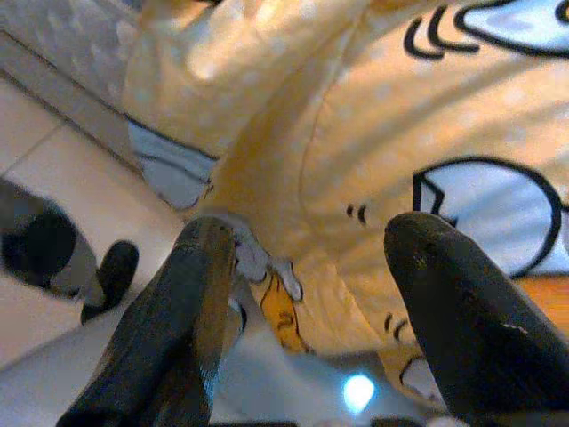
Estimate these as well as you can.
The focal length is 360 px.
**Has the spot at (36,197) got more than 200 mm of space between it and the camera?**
Yes.

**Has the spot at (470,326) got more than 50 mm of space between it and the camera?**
Yes.

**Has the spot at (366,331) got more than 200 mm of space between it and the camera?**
Yes.

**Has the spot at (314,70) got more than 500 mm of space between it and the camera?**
No.

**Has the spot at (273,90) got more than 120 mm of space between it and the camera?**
Yes.

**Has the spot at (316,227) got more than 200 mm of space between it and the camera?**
Yes.

